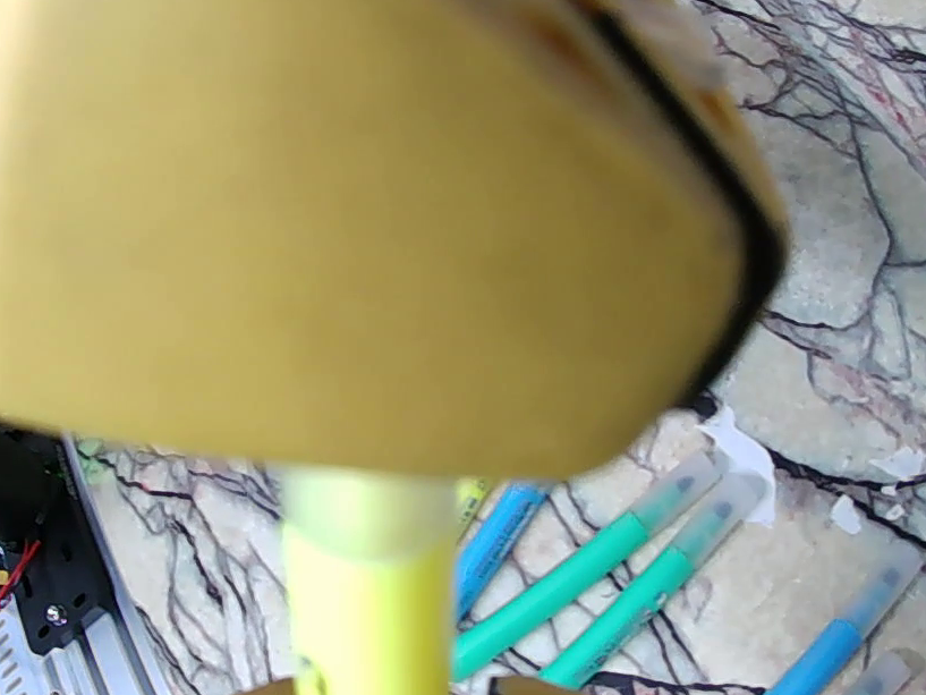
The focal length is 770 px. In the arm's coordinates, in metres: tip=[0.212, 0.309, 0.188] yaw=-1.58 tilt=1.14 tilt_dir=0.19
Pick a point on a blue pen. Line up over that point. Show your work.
Blue pen: at (804, 683)
Where the gripper would land: (428, 651)
Error right in the image ≈ 0.061 m
Error up in the image ≈ -0.008 m
Image right, in the arm's axes = (cos(yaw), sin(yaw)) = (cos(-1.58), sin(-1.58)) = (-0.009, -1.000)
Image up, in the arm's axes = (-sin(yaw), cos(yaw)) = (1.000, -0.009)
Move = error right × image right + error up × image up = 0.061 × (-0.009, -1.000) + (-0.008) × (1.000, -0.009) = (-0.009, -0.061) m
New position = tip + move = (0.212, 0.309) + (-0.009, -0.061) = (0.203, 0.248) m
Distance to move = √((-0.009)² + (-0.061)²) = 0.062 m
Lined up to begin with (within 0.02 m)? 0.062 ≥ 0.02, so no
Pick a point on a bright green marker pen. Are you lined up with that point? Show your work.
Bright green marker pen: at (884, 678)
Where the gripper would land: (428, 651)
Error right in the image ≈ 0.090 m
Error up in the image ≈ -0.015 m
Image right, in the arm's axes = (cos(yaw), sin(yaw)) = (cos(-1.58), sin(-1.58)) = (-0.009, -1.000)
Image up, in the arm's axes = (-sin(yaw), cos(yaw)) = (1.000, -0.009)
Move = error right × image right + error up × image up = 0.090 × (-0.009, -1.000) + (-0.015) × (1.000, -0.009) = (-0.016, -0.090) m
New position = tip + move = (0.212, 0.309) + (-0.016, -0.090) = (0.196, 0.219) m
Distance to move = √((-0.016)² + (-0.090)²) = 0.091 m
Lined up (within 0.02 m)? 0.091 ≥ 0.02, so no
